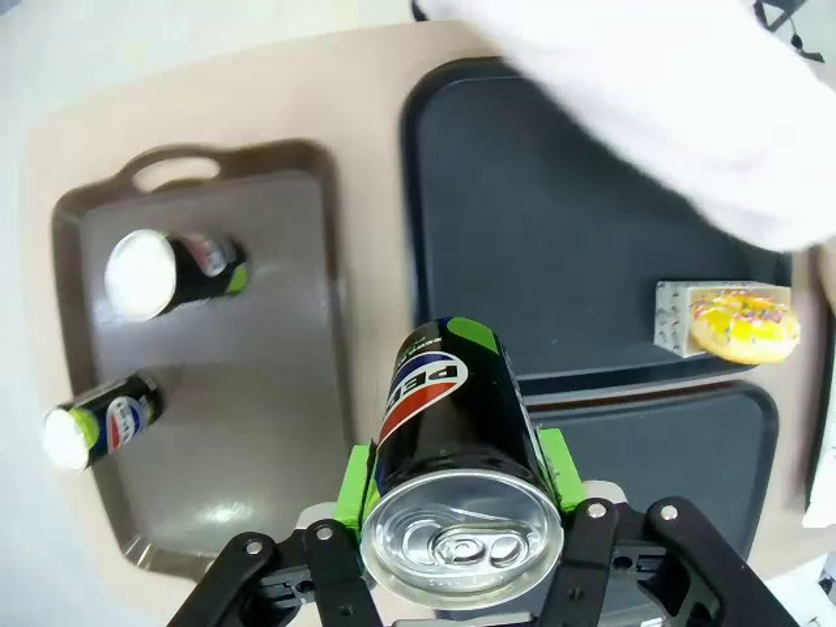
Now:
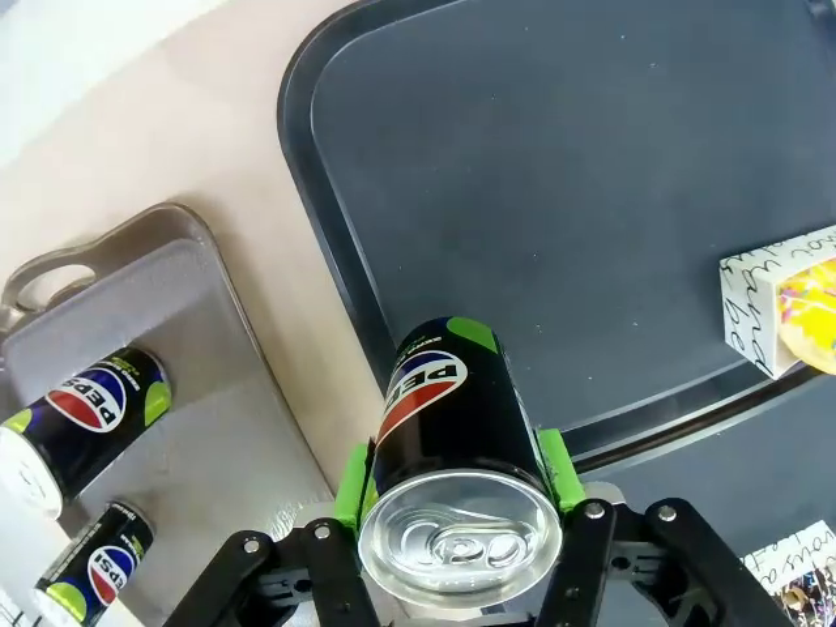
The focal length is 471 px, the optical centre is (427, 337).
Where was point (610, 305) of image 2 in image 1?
[579, 293]
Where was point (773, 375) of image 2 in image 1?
[683, 356]
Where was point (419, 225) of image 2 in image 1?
[470, 208]
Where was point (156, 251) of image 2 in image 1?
[276, 173]
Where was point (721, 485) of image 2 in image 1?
[640, 464]
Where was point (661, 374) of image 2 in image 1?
[605, 354]
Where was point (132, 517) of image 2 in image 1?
[152, 388]
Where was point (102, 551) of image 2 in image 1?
[124, 400]
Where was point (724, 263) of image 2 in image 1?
[660, 283]
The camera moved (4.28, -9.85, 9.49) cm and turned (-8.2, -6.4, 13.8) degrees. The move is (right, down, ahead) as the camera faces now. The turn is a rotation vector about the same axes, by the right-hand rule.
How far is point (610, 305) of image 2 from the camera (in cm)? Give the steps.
In image 1: (579, 293)
Lens distortion: too large to triangulate
Depth: about 23.8 cm
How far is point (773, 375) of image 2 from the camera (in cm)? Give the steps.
In image 1: (683, 356)
Lens distortion: too large to triangulate
Depth: about 19.0 cm
